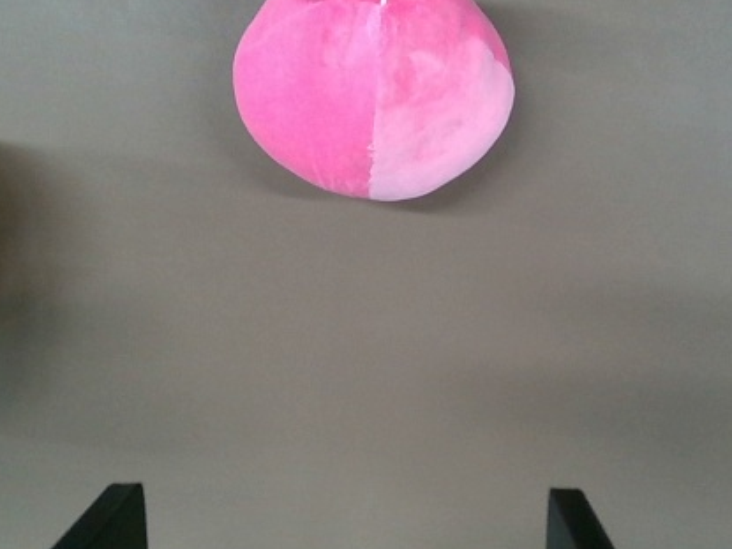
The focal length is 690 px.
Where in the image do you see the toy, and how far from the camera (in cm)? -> (373, 69), 38 cm
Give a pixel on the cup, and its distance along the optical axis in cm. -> I don't see any cup in this image.
